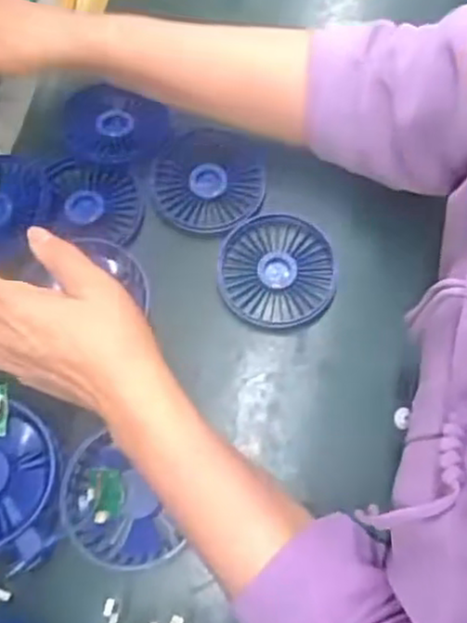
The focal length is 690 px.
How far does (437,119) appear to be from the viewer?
15.44 inches

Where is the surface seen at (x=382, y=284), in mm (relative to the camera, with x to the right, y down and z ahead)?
(124, -22, 565)

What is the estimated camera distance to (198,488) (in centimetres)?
38.7

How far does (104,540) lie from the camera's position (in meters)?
0.452

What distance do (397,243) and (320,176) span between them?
0.085m

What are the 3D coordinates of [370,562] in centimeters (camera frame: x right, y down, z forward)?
(7.7, 13.9, 38.8)

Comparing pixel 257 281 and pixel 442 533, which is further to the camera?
pixel 257 281

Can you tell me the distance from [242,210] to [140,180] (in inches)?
3.26

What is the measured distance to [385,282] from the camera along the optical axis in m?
0.565

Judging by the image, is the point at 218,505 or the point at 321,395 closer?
the point at 218,505

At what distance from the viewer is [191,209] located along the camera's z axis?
1.719 feet

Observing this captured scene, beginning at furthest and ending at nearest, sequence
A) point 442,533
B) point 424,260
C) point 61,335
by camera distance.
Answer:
point 424,260 → point 61,335 → point 442,533

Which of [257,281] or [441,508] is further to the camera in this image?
[257,281]

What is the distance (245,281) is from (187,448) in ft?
0.523

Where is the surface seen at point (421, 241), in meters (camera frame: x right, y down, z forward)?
(0.156, -0.058, 0.563)

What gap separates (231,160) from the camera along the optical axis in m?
0.544

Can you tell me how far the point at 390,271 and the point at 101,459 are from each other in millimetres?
270

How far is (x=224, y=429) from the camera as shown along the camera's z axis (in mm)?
494

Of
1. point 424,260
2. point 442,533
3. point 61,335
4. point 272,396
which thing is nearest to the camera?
point 442,533

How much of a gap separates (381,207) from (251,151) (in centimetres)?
11.7

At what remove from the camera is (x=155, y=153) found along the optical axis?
0.546 metres

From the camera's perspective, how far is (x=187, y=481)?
38.8cm

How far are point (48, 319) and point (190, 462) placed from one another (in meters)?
0.110
